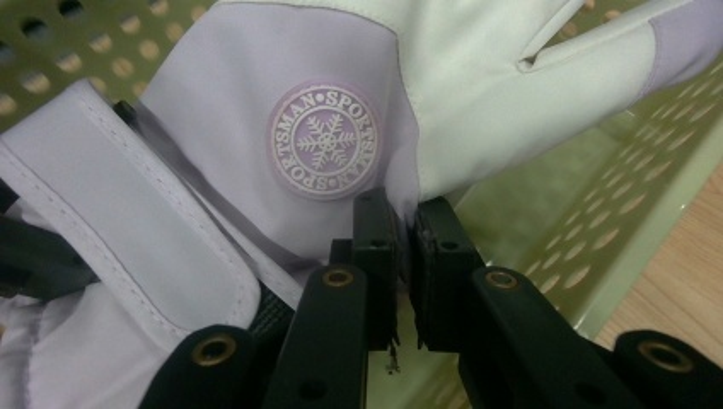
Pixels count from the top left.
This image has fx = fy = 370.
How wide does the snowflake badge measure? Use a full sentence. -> The width across the snowflake badge works out to 29 millimetres.
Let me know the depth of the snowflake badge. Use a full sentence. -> The snowflake badge is at a depth of 99 millimetres.
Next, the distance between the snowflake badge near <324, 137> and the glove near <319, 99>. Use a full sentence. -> A straight line from the snowflake badge near <324, 137> to the glove near <319, 99> would be 10 millimetres long.
